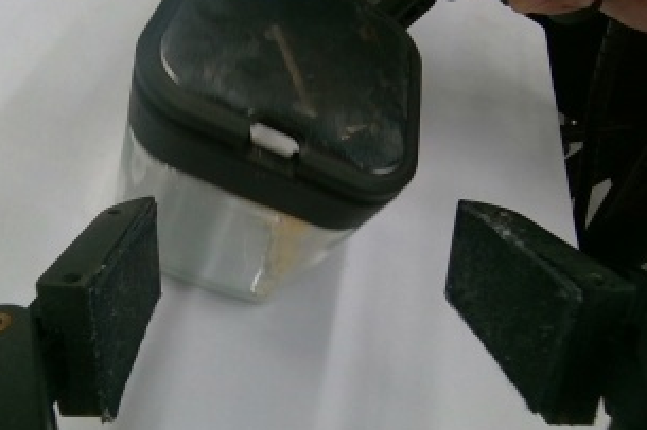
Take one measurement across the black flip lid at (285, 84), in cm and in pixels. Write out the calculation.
True size ≈ 7.3 cm
Edge pixels: (145, 31), (416, 135)
Size in the image = √((416 - 145)² + (135 - 31)²) = 290 px
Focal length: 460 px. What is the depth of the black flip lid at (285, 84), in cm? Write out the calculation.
Depth = focal length · true size / size in the image = 460 · 7.3 / 290 = 11.6 cm
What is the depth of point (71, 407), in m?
0.07
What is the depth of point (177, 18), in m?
0.11
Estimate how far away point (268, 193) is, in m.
0.11
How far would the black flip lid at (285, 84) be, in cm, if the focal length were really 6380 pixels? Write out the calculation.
Depth = focal length · true size / size in the image = 6380 · 7.3 / 290 = 160.6 cm
